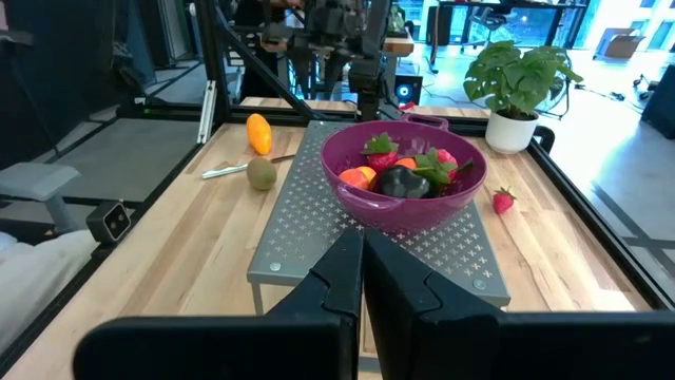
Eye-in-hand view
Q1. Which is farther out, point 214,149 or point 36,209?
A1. Point 36,209.

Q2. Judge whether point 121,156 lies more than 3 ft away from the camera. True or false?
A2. True.

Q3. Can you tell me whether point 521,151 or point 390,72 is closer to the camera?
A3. Point 521,151.

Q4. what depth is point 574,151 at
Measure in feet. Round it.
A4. About 9 ft.

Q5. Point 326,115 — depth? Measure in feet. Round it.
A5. About 3 ft.

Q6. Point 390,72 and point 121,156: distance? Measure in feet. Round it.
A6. About 7 ft.

